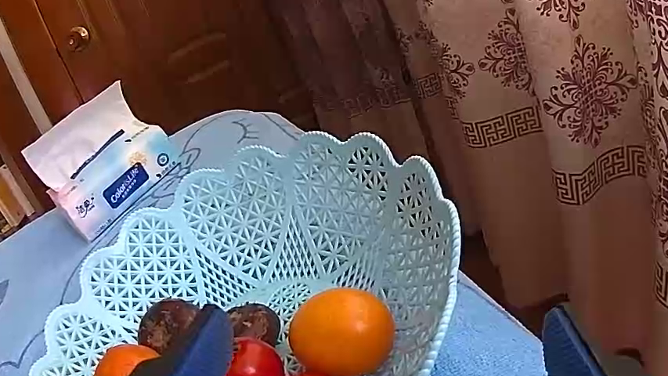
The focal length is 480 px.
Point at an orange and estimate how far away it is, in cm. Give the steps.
Location: (342, 330)
Endpoints: (293, 316), (391, 348)
Span in pixels = √((391 − 293)² + (348 − 316)²) = 103 px
True span ≈ 4.1 cm
Distance from the camera = focal length × true span / span in pixels = 480 × 4.1 / 103 = 19.1 cm
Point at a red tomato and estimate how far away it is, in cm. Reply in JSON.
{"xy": [255, 374], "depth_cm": 16.8}
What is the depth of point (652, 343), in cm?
45.9
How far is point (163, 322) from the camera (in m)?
0.21
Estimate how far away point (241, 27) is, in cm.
129.8
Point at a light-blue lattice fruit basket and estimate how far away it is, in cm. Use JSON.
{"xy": [269, 228], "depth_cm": 27.1}
